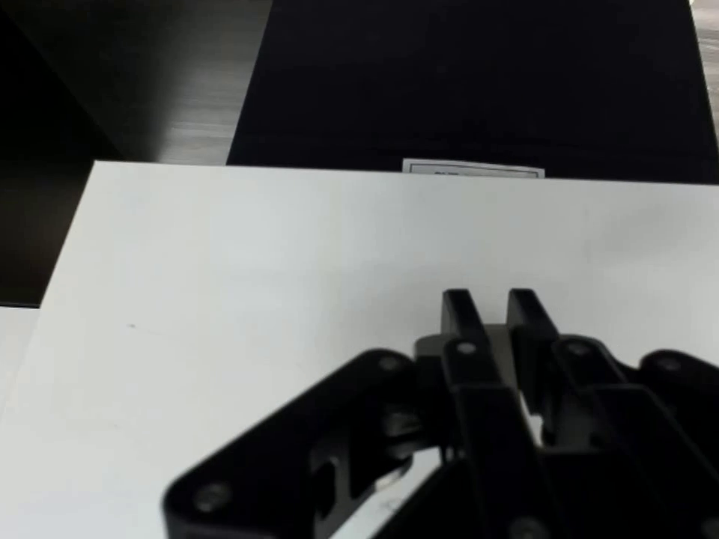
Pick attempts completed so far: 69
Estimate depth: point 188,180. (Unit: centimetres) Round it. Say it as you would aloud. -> Twenty-three centimetres.
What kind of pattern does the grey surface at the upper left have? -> Wood-like grain streaks
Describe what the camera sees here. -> A dark gripper with two fingers reaches in from the bottom right over a plain white surface with almost nothing on it. Beyond the white surface's far edge are black areas, a strip of grey wood-like material and a small pale label.
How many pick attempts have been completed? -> 69 pick attempts
